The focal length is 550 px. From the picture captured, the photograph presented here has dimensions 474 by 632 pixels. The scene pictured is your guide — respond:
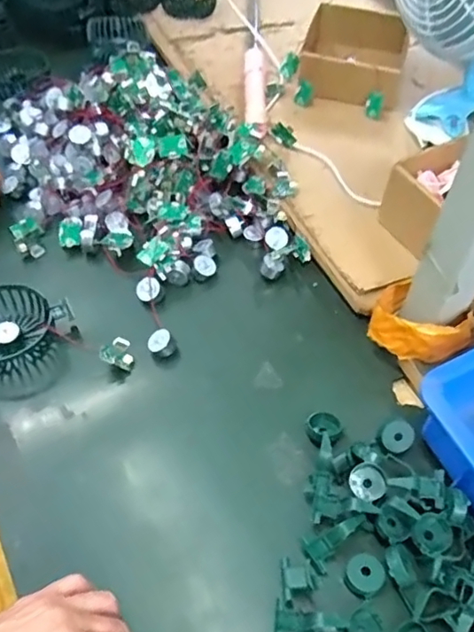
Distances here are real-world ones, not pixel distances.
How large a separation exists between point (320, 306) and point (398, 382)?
0.114m

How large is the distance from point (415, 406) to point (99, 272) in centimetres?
34.8

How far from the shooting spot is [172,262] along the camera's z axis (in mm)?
565

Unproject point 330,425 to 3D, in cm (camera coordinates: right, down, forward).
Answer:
(7.9, 9.2, 45.8)

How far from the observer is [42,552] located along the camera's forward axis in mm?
413

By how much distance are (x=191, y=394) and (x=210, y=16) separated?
2.125 feet

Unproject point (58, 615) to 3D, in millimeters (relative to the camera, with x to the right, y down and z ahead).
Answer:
(-101, 170, 306)

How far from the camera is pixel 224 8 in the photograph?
888 millimetres

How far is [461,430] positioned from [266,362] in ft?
0.604

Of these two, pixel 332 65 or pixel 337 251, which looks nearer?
pixel 337 251

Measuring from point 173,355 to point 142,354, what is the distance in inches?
1.13

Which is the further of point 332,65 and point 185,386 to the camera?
point 332,65

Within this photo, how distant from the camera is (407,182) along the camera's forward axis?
0.569m

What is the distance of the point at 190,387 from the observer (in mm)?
505

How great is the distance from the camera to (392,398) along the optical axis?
48.9cm

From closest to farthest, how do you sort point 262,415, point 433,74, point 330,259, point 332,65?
point 262,415 < point 330,259 < point 332,65 < point 433,74

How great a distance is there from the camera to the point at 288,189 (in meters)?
0.627

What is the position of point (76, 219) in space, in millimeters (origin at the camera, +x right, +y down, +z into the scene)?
(-172, -102, 619)

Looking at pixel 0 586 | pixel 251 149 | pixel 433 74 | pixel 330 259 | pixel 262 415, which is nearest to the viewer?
pixel 0 586

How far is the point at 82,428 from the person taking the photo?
482 millimetres

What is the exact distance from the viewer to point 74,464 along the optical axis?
1.514 feet

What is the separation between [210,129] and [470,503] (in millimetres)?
486

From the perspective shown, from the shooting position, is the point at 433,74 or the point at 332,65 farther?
the point at 433,74
